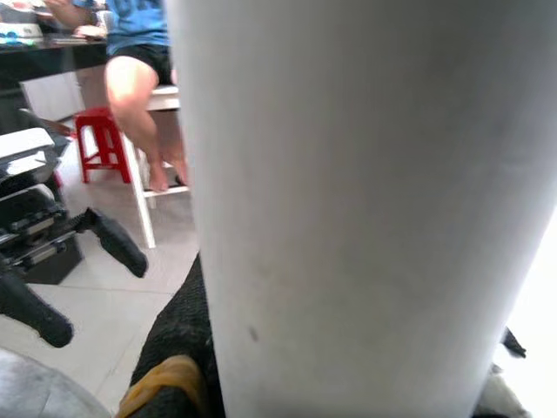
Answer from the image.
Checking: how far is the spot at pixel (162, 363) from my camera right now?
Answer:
6 centimeters
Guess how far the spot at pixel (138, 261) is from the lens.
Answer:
29 centimeters
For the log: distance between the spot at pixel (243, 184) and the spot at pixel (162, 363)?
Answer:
4 centimeters
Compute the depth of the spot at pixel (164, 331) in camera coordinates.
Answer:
7 centimeters
